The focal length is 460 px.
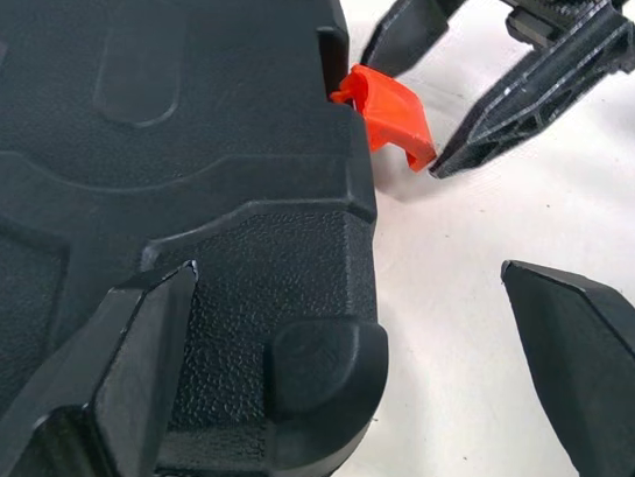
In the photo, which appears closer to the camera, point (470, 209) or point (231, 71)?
point (231, 71)

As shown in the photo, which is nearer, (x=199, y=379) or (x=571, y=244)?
(x=199, y=379)

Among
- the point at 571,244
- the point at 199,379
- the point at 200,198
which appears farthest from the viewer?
the point at 571,244

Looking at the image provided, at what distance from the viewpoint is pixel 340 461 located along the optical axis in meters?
0.10

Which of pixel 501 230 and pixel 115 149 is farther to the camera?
pixel 501 230

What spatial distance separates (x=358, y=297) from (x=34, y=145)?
0.09m

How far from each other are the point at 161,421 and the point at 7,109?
0.329 feet

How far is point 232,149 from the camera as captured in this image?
126 millimetres

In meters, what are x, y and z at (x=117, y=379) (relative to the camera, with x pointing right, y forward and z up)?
(-0.029, 0.064, -0.020)

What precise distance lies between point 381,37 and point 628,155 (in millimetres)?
134

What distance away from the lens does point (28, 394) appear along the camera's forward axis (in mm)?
60

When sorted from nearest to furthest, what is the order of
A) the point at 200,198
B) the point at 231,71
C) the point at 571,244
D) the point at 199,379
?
the point at 199,379
the point at 200,198
the point at 231,71
the point at 571,244

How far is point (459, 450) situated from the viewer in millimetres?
139

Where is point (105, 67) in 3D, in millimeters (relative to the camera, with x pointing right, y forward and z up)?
(-64, 138, 52)

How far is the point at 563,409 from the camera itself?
0.08 meters

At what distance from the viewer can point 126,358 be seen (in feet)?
0.22

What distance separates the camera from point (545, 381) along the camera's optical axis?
86 millimetres

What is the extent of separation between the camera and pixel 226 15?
15.7 centimetres

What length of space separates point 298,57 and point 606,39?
0.10 metres

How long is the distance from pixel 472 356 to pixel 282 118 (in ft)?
0.33

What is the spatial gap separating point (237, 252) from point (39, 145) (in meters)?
0.06

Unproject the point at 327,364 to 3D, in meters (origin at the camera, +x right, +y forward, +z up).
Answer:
(0.002, 0.095, -0.026)

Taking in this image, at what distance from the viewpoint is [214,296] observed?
10.4 cm
